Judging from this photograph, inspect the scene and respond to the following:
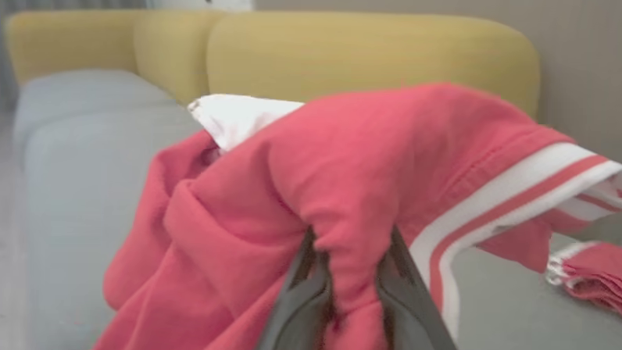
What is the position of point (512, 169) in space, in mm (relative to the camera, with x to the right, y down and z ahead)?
(56, -2, 101)

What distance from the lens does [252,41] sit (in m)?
1.182

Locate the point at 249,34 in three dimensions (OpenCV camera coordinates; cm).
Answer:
(-18.4, -42.7, 120.8)

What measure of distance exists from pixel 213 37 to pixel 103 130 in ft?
1.754

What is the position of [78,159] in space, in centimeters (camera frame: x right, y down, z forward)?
(-54.2, -3.5, 94.4)

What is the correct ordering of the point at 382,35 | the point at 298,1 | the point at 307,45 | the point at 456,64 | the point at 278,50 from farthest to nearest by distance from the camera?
the point at 298,1
the point at 278,50
the point at 307,45
the point at 382,35
the point at 456,64

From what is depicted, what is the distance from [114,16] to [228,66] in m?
1.593

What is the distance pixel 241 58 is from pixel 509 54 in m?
0.842

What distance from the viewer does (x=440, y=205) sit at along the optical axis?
103mm

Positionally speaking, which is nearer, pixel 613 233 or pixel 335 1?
pixel 613 233

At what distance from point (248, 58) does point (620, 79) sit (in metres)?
0.955

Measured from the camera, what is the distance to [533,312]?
397 millimetres

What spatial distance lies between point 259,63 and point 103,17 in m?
1.833

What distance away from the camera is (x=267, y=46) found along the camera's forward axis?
1.104 metres

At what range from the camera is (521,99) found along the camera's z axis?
0.688 m

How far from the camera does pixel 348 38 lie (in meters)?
0.822

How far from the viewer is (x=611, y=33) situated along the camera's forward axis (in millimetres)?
646

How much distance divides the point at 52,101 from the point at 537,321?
1.784 meters

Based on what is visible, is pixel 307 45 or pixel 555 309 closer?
pixel 555 309

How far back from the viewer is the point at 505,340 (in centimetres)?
35.9

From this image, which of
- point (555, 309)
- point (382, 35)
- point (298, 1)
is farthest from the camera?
point (298, 1)

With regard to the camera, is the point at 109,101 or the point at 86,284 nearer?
the point at 86,284

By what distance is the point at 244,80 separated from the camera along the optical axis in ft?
4.115
